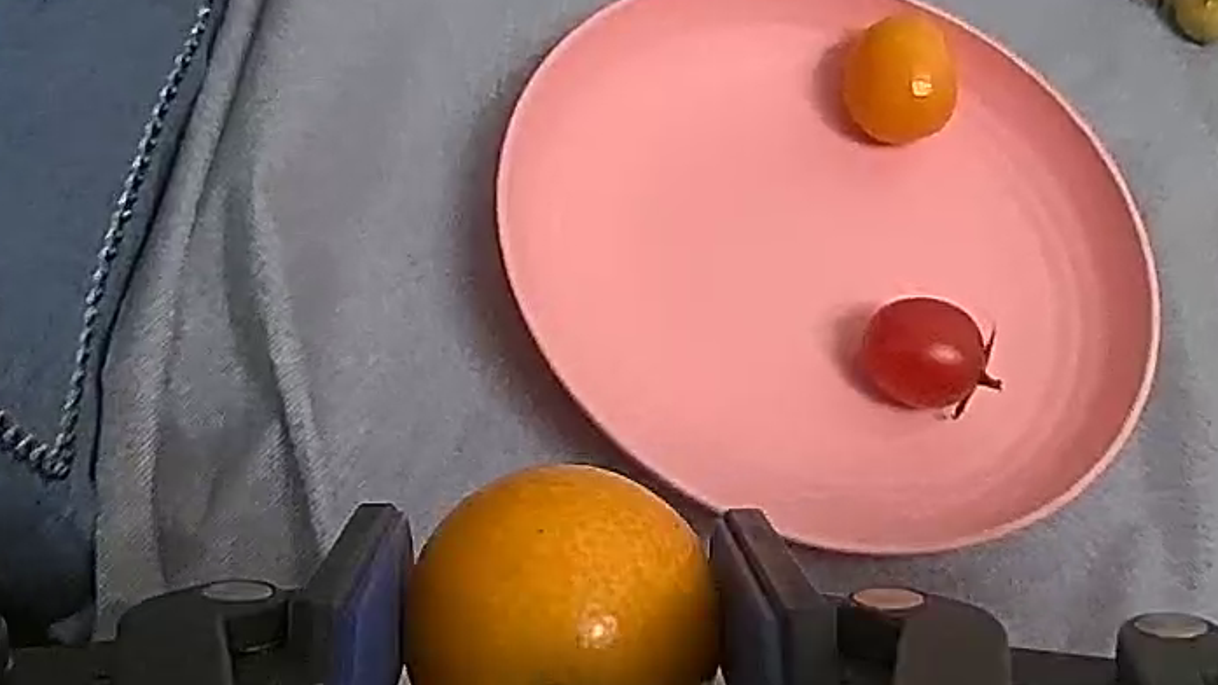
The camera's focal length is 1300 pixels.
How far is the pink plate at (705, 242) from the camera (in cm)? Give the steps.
True size ≈ 19.7 cm
Opposite edges: (508, 127), (1147, 392)
Apparent size = √((1147 - 508)² + (392 - 127)²) = 692 px
Distance = focal length × true size / apparent size = 1300 × 19.7 / 692 = 37.0 cm
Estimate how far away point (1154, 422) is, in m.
0.36
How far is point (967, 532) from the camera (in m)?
0.32
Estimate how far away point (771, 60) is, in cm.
41.3
